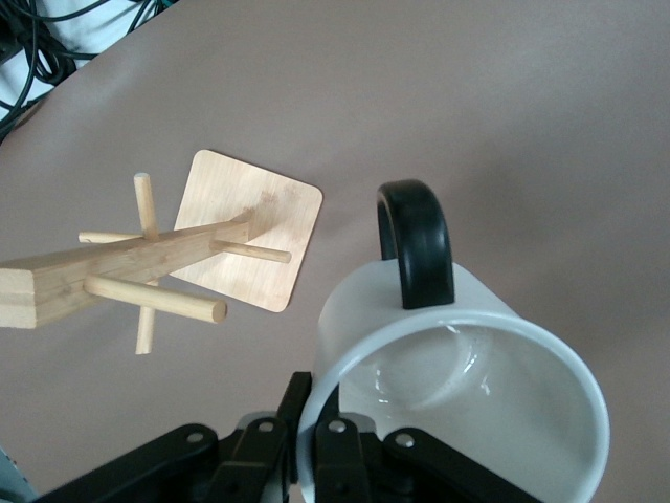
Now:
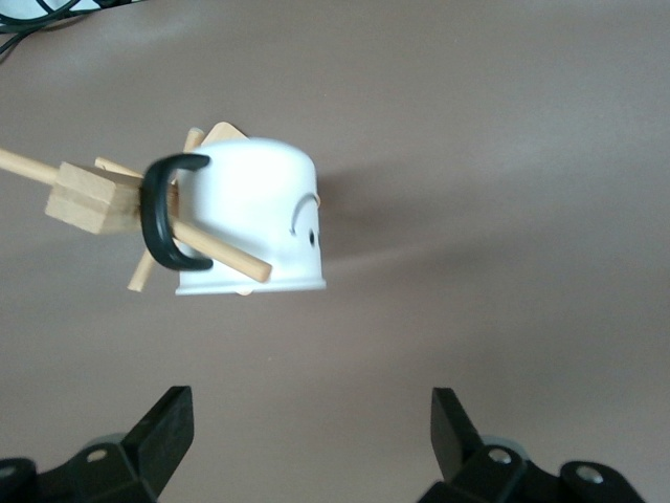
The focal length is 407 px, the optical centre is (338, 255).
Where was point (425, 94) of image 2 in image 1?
[391, 42]
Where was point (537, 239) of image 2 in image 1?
[568, 150]
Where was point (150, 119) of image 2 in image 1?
[134, 174]
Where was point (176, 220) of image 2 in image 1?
[121, 282]
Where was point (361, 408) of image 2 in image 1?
hidden
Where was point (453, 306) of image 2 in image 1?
[497, 254]
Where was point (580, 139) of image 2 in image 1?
[584, 20]
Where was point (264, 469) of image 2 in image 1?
hidden
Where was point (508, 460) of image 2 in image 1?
on the gripper
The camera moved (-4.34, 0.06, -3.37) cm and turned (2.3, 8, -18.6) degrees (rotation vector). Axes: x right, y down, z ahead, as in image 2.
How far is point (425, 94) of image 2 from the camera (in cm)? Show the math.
Match in image 1: (391, 42)
Lens distortion: small
Without the rotation = (391, 42) rotated by (-2.3, -8, 18.6) degrees = (394, 84)
Shift in x = 394 - 425 = -31 px
Pixels from centre = 394 - 338 = 56 px
Depth = (focal length * move right - pixels from centre * move ahead) / shift = (407 * (-4.34) - 56 * (-3.37)) / (-31) = (-1766.38 - (-188.72)) / (-31) = -1577.66 / (-31) = 50.9 cm
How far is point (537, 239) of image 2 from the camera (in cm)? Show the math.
Match in image 1: (568, 150)
Lens distortion: small
Without the rotation = (568, 150) rotated by (-2.3, -8, 18.6) degrees = (515, 238)
Shift in x = 515 - 537 = -22 px
Pixels from centre = 515 - 338 = 177 px
Depth = (focal length * move right - pixels from centre * move ahead) / shift = (407 * (-4.34) - 177 * (-3.37)) / (-22) = (-1766.38 - (-596.49)) / (-22) = -1169.89 / (-22) = 53.2 cm
